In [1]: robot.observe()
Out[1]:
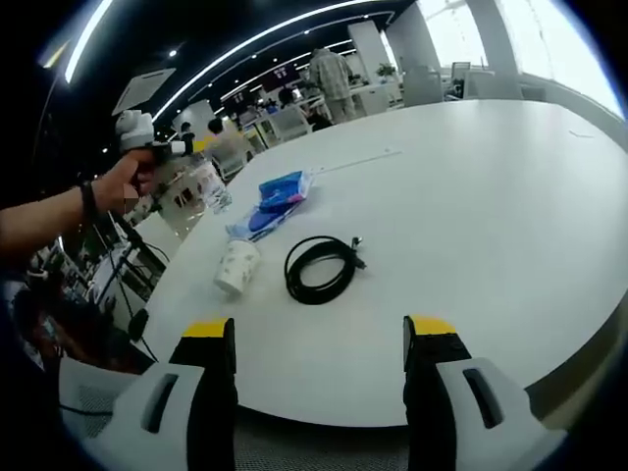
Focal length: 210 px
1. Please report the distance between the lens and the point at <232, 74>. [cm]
393.4 centimeters
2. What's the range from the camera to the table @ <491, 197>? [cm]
26.7 centimeters
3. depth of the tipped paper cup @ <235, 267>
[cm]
31.7 centimeters
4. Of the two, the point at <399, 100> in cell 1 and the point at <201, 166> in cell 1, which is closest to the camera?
the point at <201, 166> in cell 1
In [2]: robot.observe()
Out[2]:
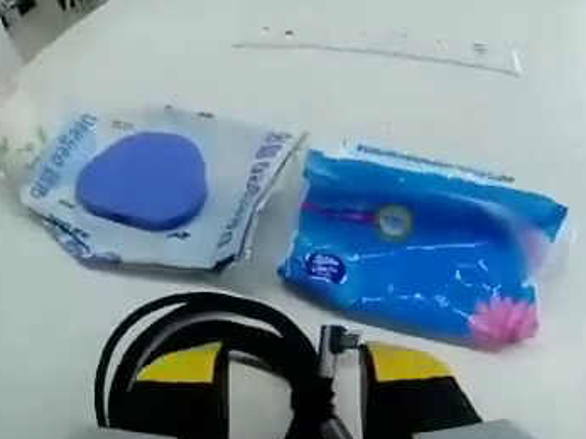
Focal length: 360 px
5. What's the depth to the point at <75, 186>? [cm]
23.5 centimeters
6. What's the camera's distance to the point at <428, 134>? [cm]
22.9 centimeters
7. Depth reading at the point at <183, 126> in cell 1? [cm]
279.7 centimeters
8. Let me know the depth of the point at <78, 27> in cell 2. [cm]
52.7 centimeters
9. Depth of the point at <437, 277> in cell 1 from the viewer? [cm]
22.1 centimeters
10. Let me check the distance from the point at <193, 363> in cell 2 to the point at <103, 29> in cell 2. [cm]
59.9 centimeters
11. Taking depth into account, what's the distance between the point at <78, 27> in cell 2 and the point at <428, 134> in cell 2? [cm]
66.8 centimeters
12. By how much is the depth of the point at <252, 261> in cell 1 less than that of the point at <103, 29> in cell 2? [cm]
13.6 centimeters
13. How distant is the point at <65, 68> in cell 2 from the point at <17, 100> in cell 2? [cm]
27.0 centimeters
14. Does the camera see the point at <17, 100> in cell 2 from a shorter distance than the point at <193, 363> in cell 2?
no
